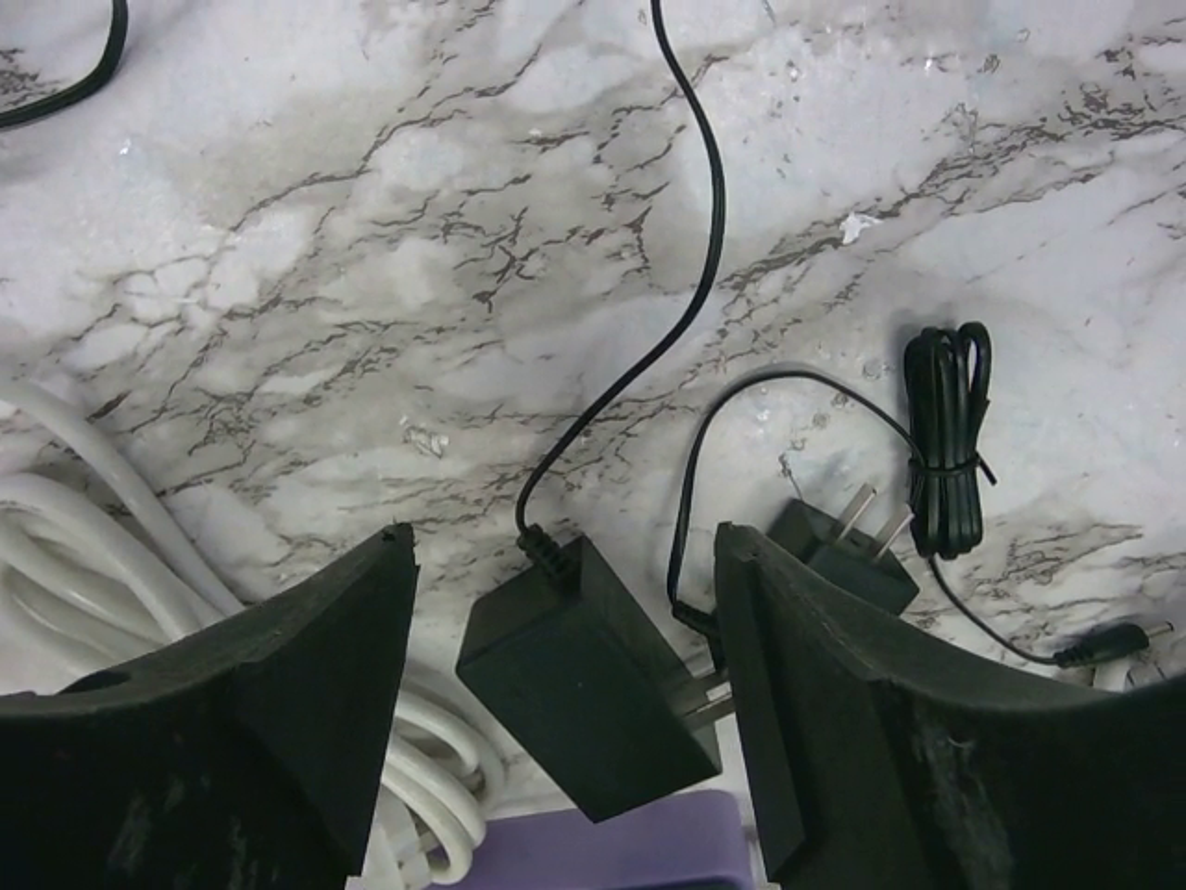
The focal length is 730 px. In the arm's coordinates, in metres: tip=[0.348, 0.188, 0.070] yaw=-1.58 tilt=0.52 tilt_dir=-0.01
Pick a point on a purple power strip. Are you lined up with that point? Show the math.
Purple power strip: at (686, 839)
Going straight down, the gripper lands at: (578, 453)
Gap right in the picture ≈ 0.032 m
Gap up in the picture ≈ -0.130 m
Picture right, in the arm's axes = (cos(yaw), sin(yaw)) = (cos(-1.58), sin(-1.58)) = (-0.009, -1.000)
Picture up, in the arm's axes = (-sin(yaw), cos(yaw)) = (1.000, -0.009)
Move = gap right × picture right + gap up × picture up = 0.032 × (-0.009, -1.000) + (-0.130) × (1.000, -0.009) = (-0.130, -0.031) m
Target = tip + move = (0.348, 0.188) + (-0.130, -0.031) = (0.218, 0.157) m
Distance to move = √((-0.130)² + (-0.031)²) = 0.134 m
Lined up (within 0.02 m)? 0.134 ≥ 0.02, so no
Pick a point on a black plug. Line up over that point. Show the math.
Black plug: at (855, 560)
Going straight down, the gripper lands at: (578, 453)
Gap right in the picture ≈ 0.073 m
Gap up in the picture ≈ -0.024 m
Picture right, in the arm's axes = (cos(yaw), sin(yaw)) = (cos(-1.58), sin(-1.58)) = (-0.009, -1.000)
Picture up, in the arm's axes = (-sin(yaw), cos(yaw)) = (1.000, -0.009)
Move = gap right × picture right + gap up × picture up = 0.073 × (-0.009, -1.000) + (-0.024) × (1.000, -0.009) = (-0.025, -0.073) m
Target = tip + move = (0.348, 0.188) + (-0.025, -0.073) = (0.323, 0.115) m
Distance to move = √((-0.025)² + (-0.073)²) = 0.077 m
Already lined up (within 0.02 m)? 0.077 ≥ 0.02, so no
